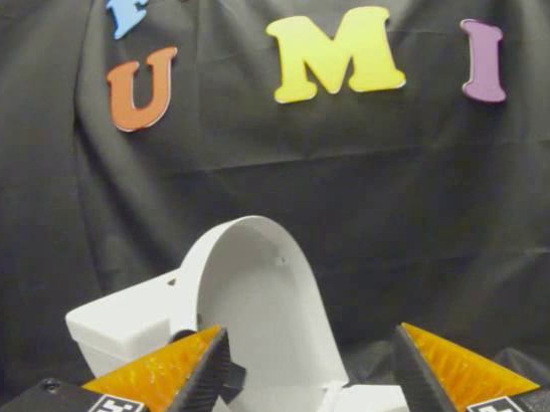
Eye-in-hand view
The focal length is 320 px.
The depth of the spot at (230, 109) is 98.9 cm.
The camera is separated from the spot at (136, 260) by 112.3 cm.
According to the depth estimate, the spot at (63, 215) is 105.9 cm from the camera.
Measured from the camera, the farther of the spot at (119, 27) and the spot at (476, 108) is the spot at (119, 27).
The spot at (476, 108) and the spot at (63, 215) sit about 149.9 cm from each other.
